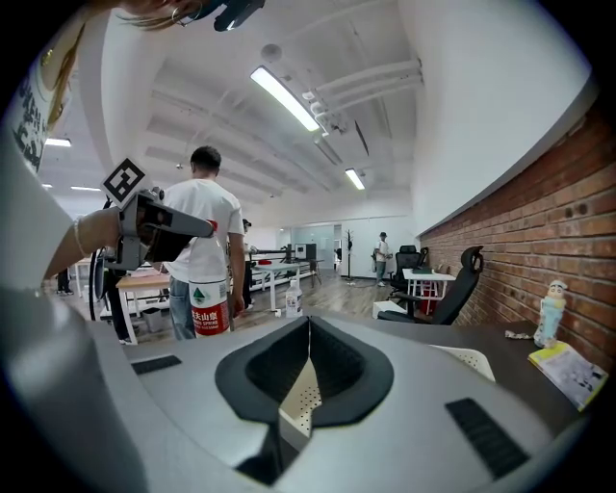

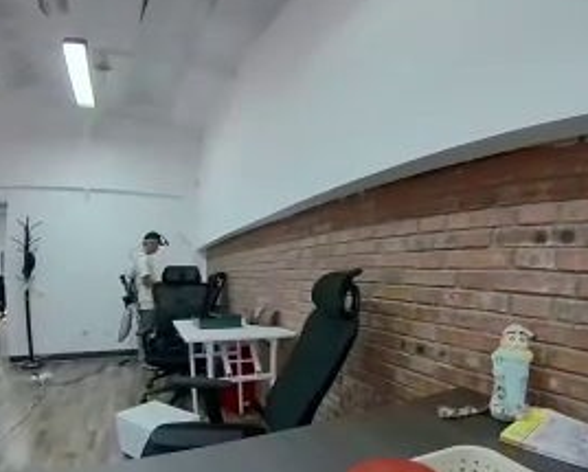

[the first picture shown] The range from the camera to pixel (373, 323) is 0.58m.
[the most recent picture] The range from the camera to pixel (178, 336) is 2.69m.
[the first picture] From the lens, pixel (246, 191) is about 5.30m away.
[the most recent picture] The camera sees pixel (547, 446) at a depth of 0.40m.
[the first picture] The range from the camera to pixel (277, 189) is 5.64m.
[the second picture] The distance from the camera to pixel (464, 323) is 0.85m.
